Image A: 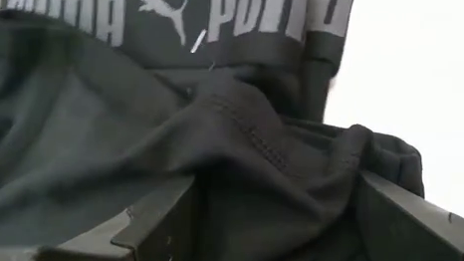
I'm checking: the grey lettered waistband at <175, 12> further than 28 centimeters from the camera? No
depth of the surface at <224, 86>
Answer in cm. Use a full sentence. The range from the camera to the surface at <224, 86> is 10.7 centimeters.
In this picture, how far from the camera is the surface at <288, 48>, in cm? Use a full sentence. Seen from the camera, the surface at <288, 48> lies at a depth of 11.9 centimeters.
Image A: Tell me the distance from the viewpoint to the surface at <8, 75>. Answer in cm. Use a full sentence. From where the picture was taken, the surface at <8, 75> is about 15.4 centimeters away.
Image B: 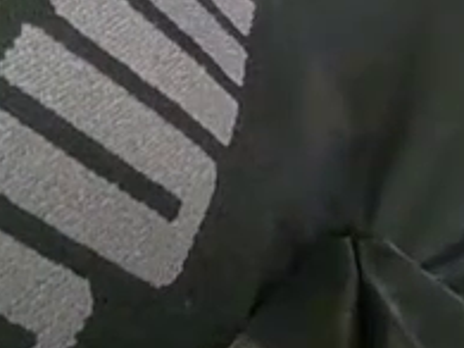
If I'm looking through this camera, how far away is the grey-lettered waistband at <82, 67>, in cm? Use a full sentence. From where the picture was taken, the grey-lettered waistband at <82, 67> is about 8.8 centimeters away.
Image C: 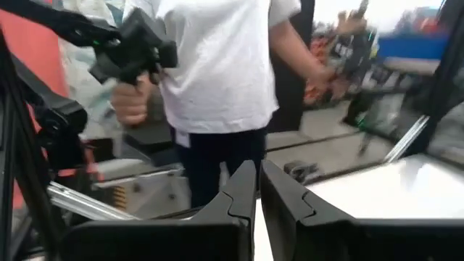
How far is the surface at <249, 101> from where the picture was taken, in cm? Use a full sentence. The surface at <249, 101> has a depth from the camera of 62.5 centimeters.
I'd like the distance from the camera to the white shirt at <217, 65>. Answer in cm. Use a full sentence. The white shirt at <217, 65> sits 56.9 centimeters from the camera.
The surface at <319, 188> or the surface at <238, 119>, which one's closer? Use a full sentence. Comparing how far the surface at <238, 119> and the surface at <319, 188> are from the camera, the nearer is the surface at <319, 188>.
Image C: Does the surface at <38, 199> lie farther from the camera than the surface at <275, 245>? Yes
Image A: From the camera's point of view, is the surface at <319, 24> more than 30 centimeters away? No
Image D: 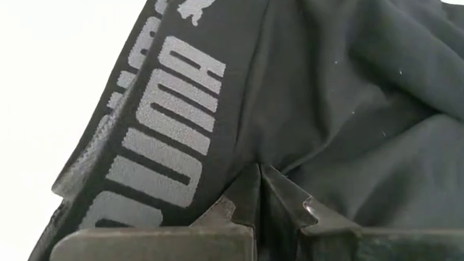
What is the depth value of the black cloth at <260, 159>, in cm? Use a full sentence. Looking through the camera, the black cloth at <260, 159> is about 11.4 centimeters away.
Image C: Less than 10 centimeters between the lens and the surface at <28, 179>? No
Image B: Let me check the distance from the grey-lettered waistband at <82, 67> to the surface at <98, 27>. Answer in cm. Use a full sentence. Measured point to point, the grey-lettered waistband at <82, 67> and the surface at <98, 27> are 0.5 centimeters apart.
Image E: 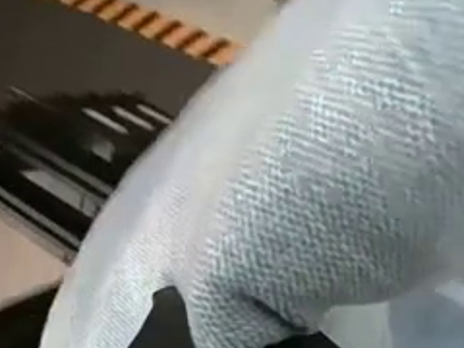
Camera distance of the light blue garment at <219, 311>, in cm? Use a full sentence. Seen from the camera, the light blue garment at <219, 311> lies at a depth of 8.7 centimeters.
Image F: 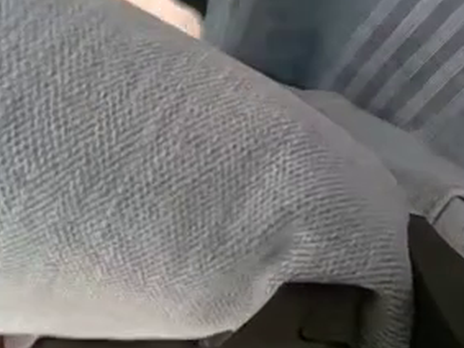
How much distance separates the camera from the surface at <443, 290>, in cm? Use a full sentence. Measured from the camera, the surface at <443, 290> is 7.2 centimeters away.
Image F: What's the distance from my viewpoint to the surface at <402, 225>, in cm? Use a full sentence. The distance from the camera to the surface at <402, 225> is 9.0 centimeters.
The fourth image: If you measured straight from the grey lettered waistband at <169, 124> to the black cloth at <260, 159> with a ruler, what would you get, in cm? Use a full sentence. distance from the grey lettered waistband at <169, 124> to the black cloth at <260, 159> is roughly 4.3 centimeters
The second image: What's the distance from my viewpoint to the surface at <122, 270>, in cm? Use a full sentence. The surface at <122, 270> has a depth from the camera of 9.0 centimeters.
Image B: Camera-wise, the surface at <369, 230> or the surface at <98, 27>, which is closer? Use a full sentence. Between the surface at <369, 230> and the surface at <98, 27>, the one that comes first in depth is the surface at <98, 27>.
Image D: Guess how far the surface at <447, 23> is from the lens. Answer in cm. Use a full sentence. The picture puts the surface at <447, 23> at a depth of 15.9 centimeters.
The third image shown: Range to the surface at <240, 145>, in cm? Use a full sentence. The surface at <240, 145> is at a depth of 69.5 centimeters.
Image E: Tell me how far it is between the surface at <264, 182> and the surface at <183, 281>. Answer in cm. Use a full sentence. The vector from the surface at <264, 182> to the surface at <183, 281> has a length of 1.9 centimeters.
